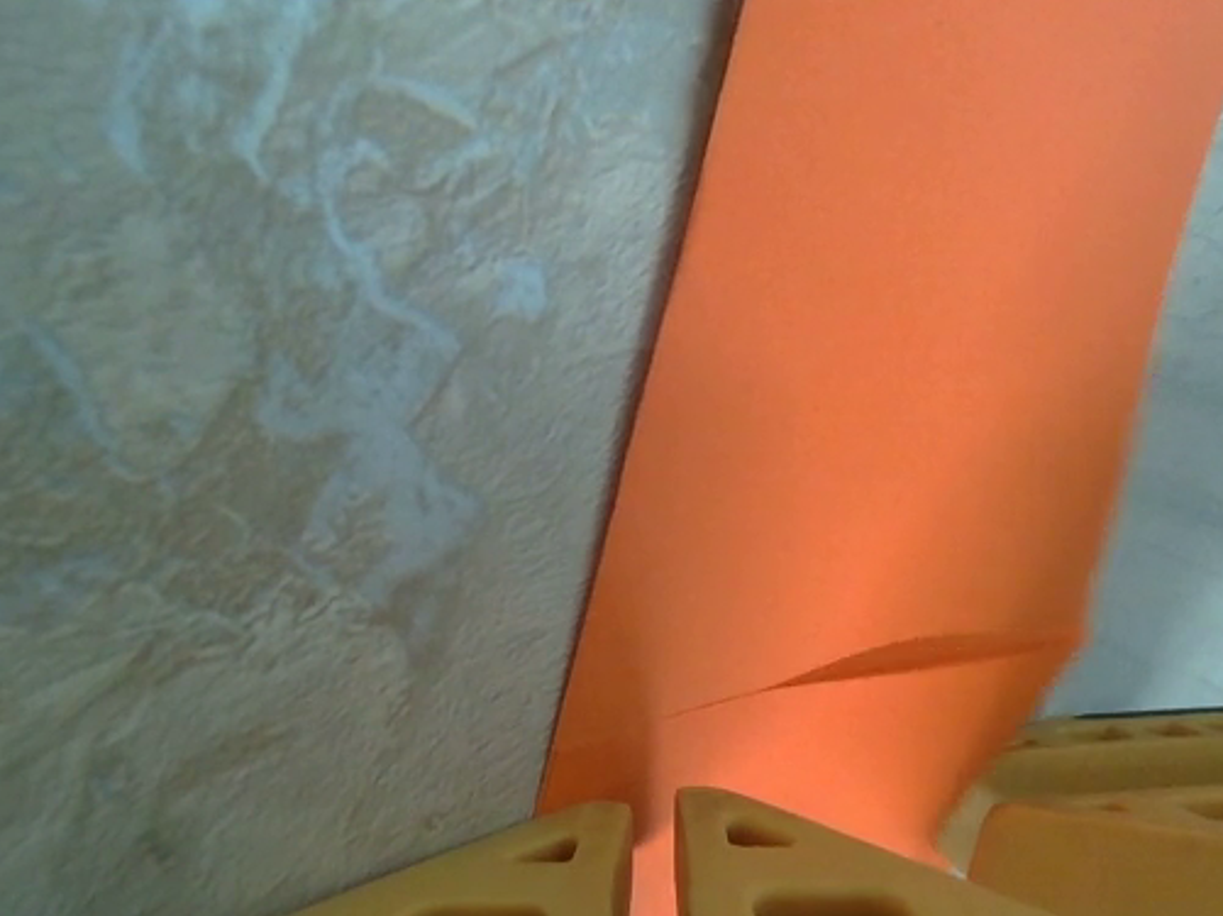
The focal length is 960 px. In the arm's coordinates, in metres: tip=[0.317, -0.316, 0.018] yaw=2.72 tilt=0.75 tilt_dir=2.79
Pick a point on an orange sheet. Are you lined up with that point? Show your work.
Orange sheet: at (972, 98)
Going straight down, the gripper lands at: (639, 830)
Offset right in the picture ≈ 0.041 m
Offset up in the picture ≈ 0.067 m
Picture right, in the arm's axes = (cos(yaw), sin(yaw)) = (cos(2.72), sin(2.72)) = (-0.912, 0.409)
Picture up, in the arm's axes = (-sin(yaw), cos(yaw)) = (-0.409, -0.912)
Move = offset right × picture right + offset up × picture up = 0.041 × (-0.912, 0.409) + 0.067 × (-0.409, -0.912) = (-0.065, -0.044) m
New position = tip + move = (0.317, -0.316) + (-0.065, -0.044) = (0.252, -0.360) m
Length of the move = √((-0.065)² + (-0.044)²) = 0.078 m
Lined up (within 0.02 m)? 0.078 ≥ 0.02, so no
